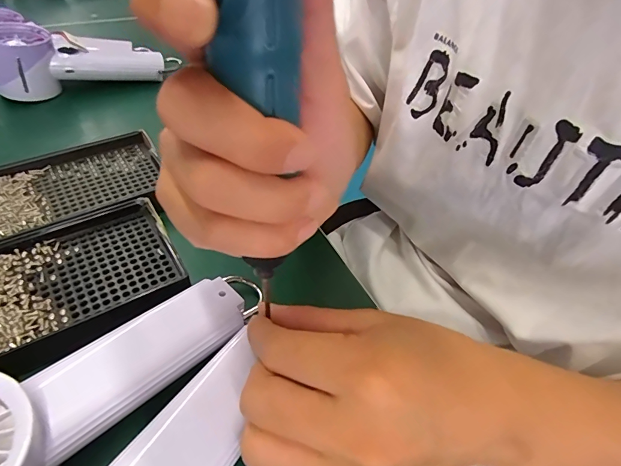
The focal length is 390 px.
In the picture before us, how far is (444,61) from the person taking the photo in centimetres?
25.0

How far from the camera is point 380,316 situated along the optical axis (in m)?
0.197

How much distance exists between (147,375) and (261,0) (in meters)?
0.173

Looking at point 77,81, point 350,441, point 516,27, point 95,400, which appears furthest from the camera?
point 77,81

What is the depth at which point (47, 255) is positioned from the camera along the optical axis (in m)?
0.259

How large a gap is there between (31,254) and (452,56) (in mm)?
305

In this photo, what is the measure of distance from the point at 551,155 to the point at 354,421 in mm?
177

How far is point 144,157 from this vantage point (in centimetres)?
34.4

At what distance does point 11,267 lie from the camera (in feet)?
0.811

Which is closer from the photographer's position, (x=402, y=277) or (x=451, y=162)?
(x=451, y=162)

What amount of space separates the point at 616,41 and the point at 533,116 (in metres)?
0.047

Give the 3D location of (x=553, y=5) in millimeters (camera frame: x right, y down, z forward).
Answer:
(113, -106, 185)

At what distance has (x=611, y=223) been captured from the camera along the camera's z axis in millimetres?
223

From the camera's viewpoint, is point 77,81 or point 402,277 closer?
point 402,277

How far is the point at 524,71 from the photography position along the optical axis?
8.18 inches

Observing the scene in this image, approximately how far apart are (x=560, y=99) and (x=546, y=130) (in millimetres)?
17

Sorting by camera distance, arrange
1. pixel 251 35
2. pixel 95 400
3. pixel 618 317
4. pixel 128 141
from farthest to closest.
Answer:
pixel 128 141
pixel 618 317
pixel 95 400
pixel 251 35

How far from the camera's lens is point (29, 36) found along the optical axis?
411 mm

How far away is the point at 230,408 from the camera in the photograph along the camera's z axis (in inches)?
7.23

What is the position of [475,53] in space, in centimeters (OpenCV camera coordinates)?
(9.3, -10.2, 22.3)

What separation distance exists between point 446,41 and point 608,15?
88mm

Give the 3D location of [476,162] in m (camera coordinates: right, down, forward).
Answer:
(0.106, -0.046, 0.254)
